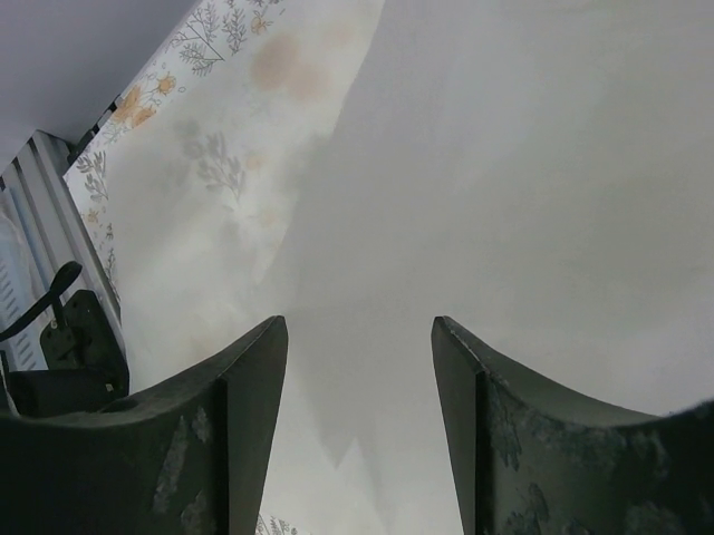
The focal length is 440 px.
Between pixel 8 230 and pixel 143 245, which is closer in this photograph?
pixel 143 245

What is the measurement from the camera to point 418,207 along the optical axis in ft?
0.85

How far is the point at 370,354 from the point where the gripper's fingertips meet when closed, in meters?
0.11

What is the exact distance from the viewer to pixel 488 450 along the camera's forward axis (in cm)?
8.6

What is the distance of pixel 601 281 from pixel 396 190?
123 mm

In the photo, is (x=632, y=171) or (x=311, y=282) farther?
(x=311, y=282)

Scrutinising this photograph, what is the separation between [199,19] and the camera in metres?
0.38

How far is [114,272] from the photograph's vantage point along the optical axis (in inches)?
14.38

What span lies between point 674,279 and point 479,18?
183 mm

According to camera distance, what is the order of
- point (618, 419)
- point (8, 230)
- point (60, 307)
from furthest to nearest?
point (8, 230) → point (60, 307) → point (618, 419)

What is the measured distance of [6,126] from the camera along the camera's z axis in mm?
436

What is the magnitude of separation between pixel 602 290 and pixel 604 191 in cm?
5.0

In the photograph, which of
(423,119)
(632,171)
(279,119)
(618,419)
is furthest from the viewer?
(279,119)

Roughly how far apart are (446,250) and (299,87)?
0.541 ft

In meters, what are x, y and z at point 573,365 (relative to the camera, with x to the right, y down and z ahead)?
(0.103, 0.045, 0.210)

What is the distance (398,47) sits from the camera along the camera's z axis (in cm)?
28.1

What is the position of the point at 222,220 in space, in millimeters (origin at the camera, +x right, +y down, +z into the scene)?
(-103, -39, 322)

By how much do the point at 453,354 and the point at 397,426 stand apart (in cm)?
14.0

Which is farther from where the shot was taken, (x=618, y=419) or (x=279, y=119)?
(x=279, y=119)

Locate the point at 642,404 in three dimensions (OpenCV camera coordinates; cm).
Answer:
(12.7, 6.0, 19.6)

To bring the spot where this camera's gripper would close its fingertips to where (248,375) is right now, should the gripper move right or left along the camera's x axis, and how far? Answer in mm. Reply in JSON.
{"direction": "left", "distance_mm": 25}

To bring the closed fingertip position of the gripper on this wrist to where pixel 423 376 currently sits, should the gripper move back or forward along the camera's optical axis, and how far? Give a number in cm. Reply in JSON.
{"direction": "forward", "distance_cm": 9.1}

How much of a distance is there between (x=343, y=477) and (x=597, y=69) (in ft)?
0.86

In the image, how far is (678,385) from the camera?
0.19 m

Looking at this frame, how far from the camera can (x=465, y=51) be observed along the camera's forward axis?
261 millimetres

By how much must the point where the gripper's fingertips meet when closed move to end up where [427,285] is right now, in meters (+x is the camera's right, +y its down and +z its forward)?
(0.039, -0.012, 0.099)

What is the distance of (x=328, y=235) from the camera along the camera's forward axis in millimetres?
281
